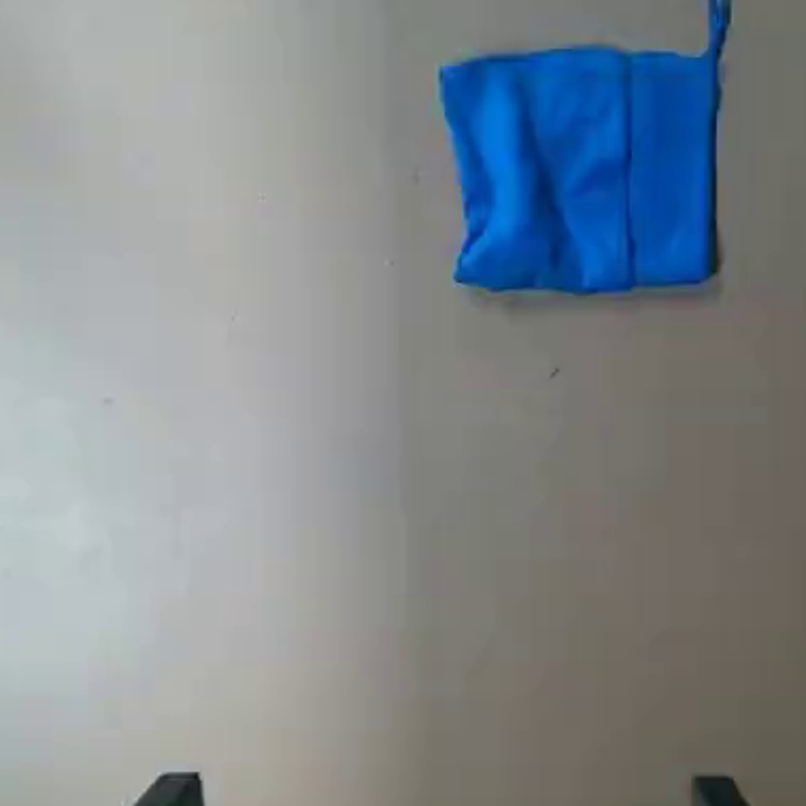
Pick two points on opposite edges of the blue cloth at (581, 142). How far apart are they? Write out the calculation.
Actual span: about 16.7 cm
Opposite edges: (456, 153), (715, 132)
Apparent span = sqrt((715 - 456)^2 + (153 - 132)^2) = 260 px
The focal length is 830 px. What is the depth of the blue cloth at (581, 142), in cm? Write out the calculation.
Distance = focal length * actual span / apparent span = 830 * 16.7 / 260 = 53.3 cm
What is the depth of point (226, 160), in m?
0.543
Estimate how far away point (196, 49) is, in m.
0.526
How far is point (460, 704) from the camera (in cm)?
63.4
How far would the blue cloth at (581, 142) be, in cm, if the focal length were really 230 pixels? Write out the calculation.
Distance = focal length * actual span / apparent span = 230 * 16.7 / 260 = 14.8 cm
